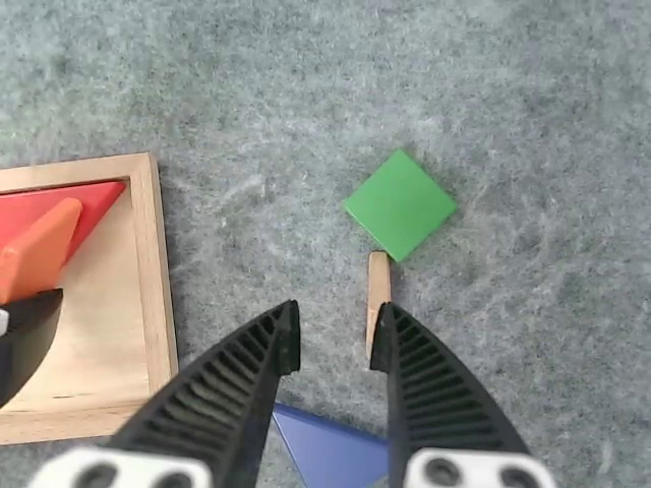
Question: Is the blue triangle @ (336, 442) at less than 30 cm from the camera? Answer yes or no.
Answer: Yes

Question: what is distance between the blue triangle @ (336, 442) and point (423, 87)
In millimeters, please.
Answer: I get 161 mm.

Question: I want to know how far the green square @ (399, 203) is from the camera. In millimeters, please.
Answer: Maybe 198 mm.

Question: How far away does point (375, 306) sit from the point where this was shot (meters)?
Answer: 0.190 m.

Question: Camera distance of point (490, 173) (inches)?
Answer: Close to 8.0 in.

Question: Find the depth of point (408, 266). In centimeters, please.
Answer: Maybe 20.5 cm.

